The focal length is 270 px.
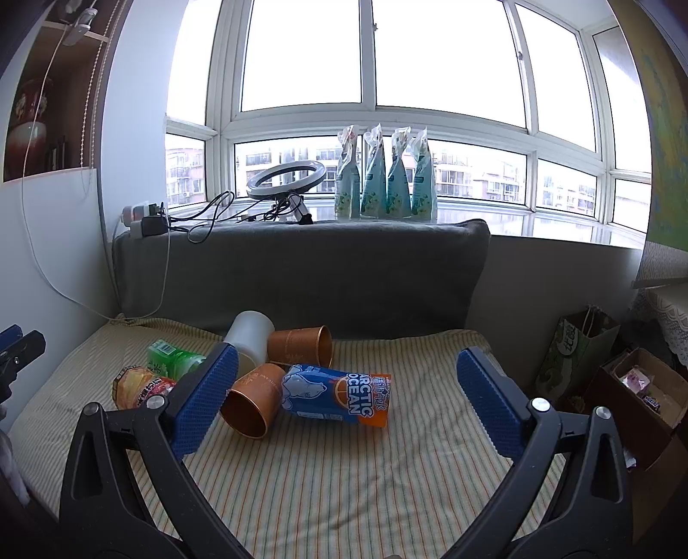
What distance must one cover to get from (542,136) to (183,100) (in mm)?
1788

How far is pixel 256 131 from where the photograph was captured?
1063 mm

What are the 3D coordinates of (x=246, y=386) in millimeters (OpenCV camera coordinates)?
(-109, 126, 258)

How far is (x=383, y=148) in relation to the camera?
56.2 centimetres

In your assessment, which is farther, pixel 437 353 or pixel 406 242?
pixel 406 242

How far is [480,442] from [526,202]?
1.38 metres

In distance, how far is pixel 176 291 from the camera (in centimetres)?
47.1

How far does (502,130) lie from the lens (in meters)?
1.03

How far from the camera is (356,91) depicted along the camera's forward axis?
1.02 meters

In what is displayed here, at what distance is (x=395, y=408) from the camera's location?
30.0 cm

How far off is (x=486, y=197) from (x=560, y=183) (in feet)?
1.79

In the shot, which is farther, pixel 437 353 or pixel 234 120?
pixel 234 120

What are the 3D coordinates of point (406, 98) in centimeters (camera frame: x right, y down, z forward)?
(28.8, -82.6, 104.5)

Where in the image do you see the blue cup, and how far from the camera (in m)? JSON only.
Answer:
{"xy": [338, 397], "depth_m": 0.263}

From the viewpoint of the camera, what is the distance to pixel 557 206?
3.761ft

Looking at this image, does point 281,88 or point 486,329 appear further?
point 281,88

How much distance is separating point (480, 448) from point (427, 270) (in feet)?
1.03

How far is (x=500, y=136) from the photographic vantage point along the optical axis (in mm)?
1044
